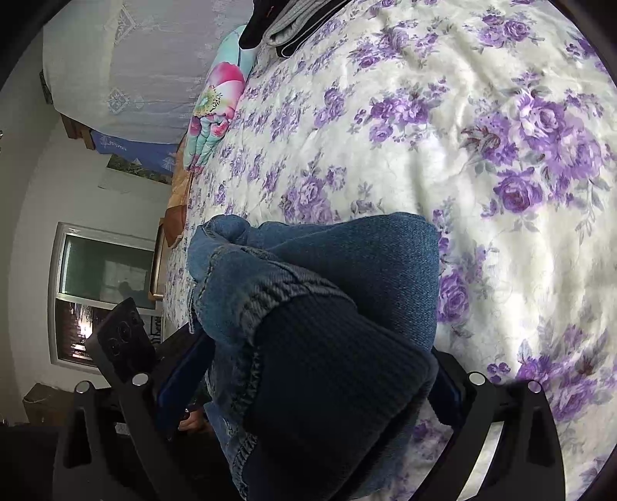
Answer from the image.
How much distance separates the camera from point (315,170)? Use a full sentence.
Relative to the camera, point (315,170) sits at a depth of 16.9 cm.

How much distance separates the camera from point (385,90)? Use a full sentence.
Relative to the camera, point (385,90) sits at a depth of 12.2 cm.

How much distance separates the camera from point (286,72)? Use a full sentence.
Relative to the camera, point (286,72) sits at a depth of 29.3 cm.

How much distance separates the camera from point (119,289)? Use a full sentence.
Relative to the camera, point (119,289) sits at a depth of 149.1 cm.

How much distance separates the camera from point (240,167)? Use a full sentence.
Relative to the camera, point (240,167) sits at a depth of 36.6 cm.

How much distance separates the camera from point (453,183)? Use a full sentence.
Relative to the camera, point (453,183) sits at a depth of 8.5 cm.

